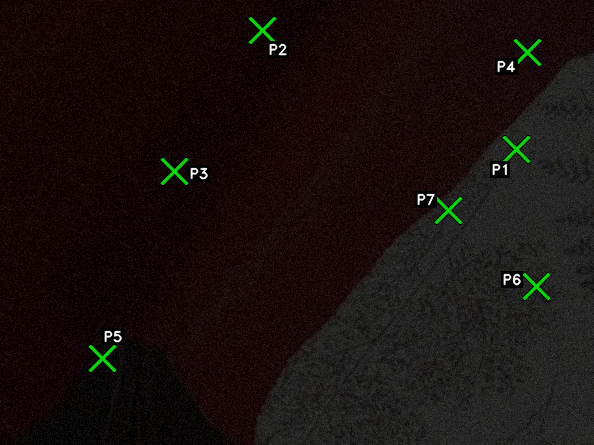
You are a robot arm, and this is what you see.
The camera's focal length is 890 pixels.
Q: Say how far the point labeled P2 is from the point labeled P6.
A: approx 0.127 m
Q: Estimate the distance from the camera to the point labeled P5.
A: 0.131 m from the camera.
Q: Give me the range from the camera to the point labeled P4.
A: Looks like 0.263 m.
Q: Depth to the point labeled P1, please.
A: Depth: 0.276 m.
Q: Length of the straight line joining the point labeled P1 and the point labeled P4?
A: It's about 0.029 m.
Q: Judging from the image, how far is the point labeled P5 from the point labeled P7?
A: Looks like 0.162 m.
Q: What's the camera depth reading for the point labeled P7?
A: Close to 0.273 m.
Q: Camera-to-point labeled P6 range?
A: 0.295 m, roughly.
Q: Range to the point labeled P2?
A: Its depth is about 0.228 m.
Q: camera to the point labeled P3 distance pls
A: It's 0.229 m away.
